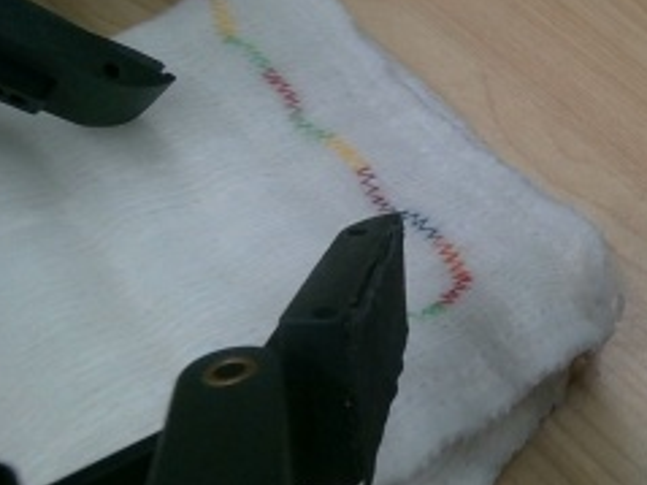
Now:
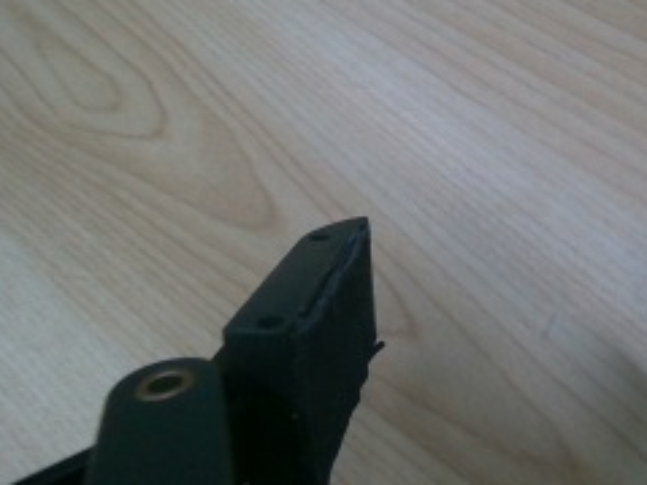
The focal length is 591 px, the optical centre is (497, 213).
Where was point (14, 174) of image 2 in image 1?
out of view
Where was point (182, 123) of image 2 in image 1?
out of view
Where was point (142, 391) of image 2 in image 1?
on the gripper
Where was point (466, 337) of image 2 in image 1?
out of view
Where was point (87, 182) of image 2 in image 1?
out of view
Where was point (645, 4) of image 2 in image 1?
out of view
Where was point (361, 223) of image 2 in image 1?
on the gripper
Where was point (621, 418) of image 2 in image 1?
out of view
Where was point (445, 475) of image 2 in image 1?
out of view
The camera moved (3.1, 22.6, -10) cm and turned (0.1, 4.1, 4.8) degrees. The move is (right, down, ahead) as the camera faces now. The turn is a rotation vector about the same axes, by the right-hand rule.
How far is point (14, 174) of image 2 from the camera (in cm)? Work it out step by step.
Match in image 1: out of view, so can't triangulate
Depth by eye ≈ 13.8 cm
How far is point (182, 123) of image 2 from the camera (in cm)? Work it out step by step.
Match in image 1: out of view, so can't triangulate
Depth by eye ≈ 14.9 cm
